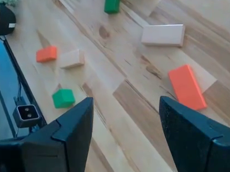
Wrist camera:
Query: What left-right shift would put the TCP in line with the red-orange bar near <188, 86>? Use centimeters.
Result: right 9.1 centimeters
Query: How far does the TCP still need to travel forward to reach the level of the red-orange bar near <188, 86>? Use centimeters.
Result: 12.1 centimeters
